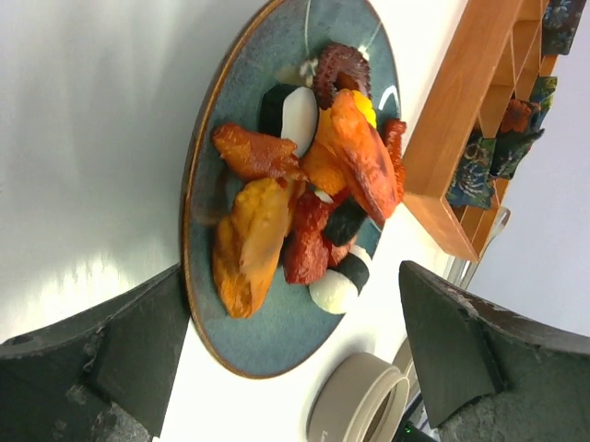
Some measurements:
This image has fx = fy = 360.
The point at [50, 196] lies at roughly 0.121 meters from the camera.
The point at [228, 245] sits 0.152 meters from the camera.
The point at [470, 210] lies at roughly 0.453 meters from the camera.
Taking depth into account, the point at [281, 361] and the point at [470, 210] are 0.342 meters apart.
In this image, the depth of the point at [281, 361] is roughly 0.216 meters.
